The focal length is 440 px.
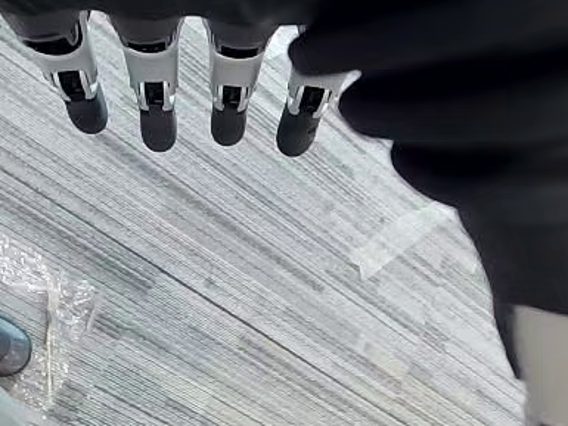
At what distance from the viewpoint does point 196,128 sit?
2.248ft

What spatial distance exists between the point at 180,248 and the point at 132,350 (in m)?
0.157

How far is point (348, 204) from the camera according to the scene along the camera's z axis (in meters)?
0.824

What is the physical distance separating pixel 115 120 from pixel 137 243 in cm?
18.1

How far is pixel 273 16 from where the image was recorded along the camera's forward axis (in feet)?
0.211

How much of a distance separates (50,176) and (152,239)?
164 mm

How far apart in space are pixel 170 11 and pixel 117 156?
577 mm

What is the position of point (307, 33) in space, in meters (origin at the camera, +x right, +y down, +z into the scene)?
(0.003, -0.025, 0.062)

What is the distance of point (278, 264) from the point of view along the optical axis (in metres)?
0.736

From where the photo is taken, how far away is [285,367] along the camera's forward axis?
2.381 ft

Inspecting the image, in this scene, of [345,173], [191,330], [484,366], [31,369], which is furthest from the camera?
[484,366]

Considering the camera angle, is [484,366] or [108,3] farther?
[484,366]

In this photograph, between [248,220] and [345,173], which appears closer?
[248,220]

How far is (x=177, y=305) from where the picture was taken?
645 mm

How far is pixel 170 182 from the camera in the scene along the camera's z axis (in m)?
0.654

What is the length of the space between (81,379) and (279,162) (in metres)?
0.441

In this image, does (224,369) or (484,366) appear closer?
(224,369)

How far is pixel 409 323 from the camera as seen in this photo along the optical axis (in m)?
0.865

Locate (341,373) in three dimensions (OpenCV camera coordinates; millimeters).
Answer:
(94, 272, 777)

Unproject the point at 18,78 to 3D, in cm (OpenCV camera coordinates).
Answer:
(-34.6, -17.4, 54.2)

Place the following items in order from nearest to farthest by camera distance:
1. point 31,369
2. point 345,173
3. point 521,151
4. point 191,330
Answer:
point 521,151, point 31,369, point 191,330, point 345,173

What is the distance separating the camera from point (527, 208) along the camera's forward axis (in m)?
0.054

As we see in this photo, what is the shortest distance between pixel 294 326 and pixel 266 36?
2.175 ft
